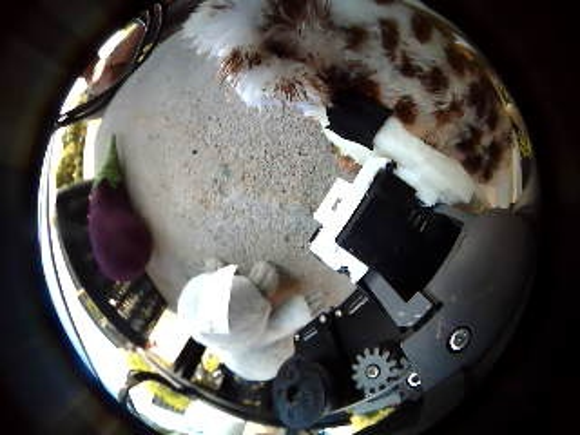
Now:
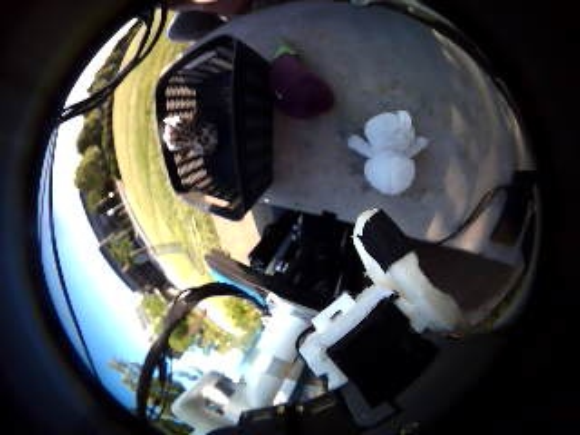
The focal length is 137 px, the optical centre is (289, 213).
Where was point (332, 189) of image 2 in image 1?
hidden
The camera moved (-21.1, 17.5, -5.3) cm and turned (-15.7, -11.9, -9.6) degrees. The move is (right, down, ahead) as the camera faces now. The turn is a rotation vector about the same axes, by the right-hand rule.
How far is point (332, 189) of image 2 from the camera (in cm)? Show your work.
In image 1: hidden, so can't triangulate
Depth by eye ≈ 30.9 cm
